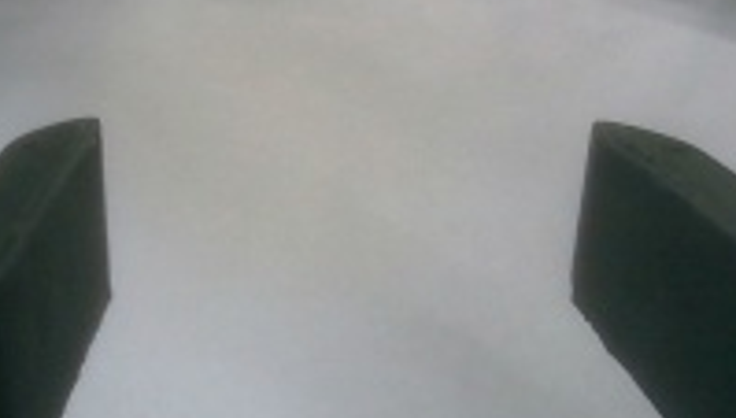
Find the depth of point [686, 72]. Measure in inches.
Around 9 in.
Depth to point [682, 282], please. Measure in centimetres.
9 cm or so.
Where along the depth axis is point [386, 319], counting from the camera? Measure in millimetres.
Close to 211 mm.
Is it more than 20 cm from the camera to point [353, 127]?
Yes.
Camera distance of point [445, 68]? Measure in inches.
The camera is 10 in from point [445, 68].
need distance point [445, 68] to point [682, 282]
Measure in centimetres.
18 cm or so.
